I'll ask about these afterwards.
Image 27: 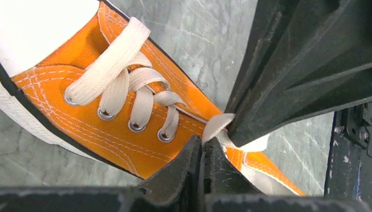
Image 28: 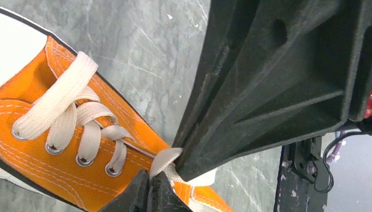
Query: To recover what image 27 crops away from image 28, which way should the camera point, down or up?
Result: Up
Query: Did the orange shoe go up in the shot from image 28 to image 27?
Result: Yes
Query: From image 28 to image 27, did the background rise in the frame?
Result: Yes
